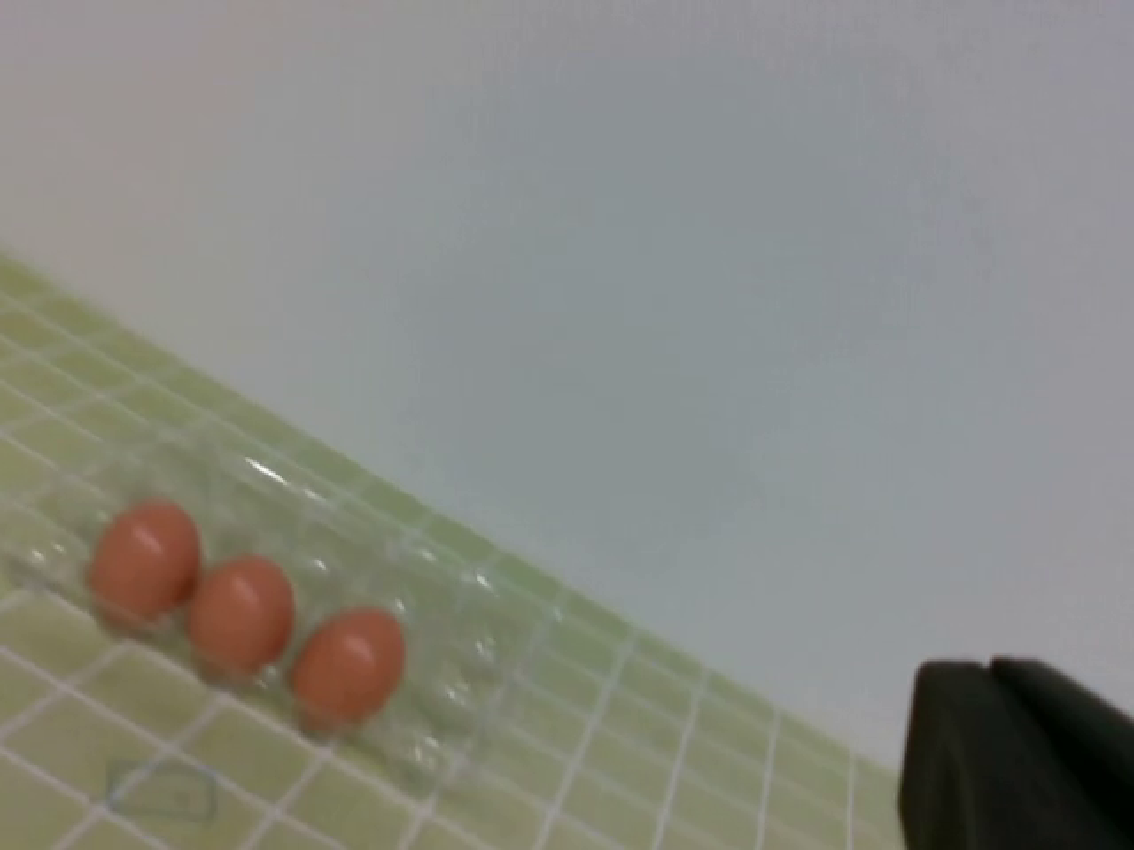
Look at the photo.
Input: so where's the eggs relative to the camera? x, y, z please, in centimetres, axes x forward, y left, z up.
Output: 41.9, 12.5, -6.3
